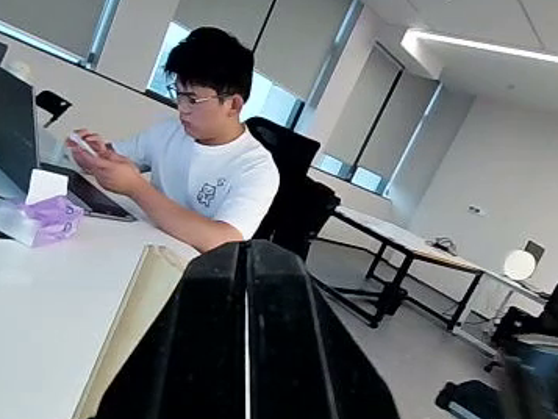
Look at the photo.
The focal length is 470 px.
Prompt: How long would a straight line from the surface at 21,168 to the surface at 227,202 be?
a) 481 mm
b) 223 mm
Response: a

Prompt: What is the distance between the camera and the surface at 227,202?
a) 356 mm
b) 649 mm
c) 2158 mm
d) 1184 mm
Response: d

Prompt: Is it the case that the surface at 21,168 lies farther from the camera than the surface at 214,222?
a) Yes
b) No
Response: b

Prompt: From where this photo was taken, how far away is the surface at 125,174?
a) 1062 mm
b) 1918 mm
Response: a

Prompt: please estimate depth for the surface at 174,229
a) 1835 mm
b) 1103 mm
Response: b

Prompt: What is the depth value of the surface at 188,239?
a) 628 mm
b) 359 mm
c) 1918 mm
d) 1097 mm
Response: d

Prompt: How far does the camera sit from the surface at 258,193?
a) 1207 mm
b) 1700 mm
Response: a

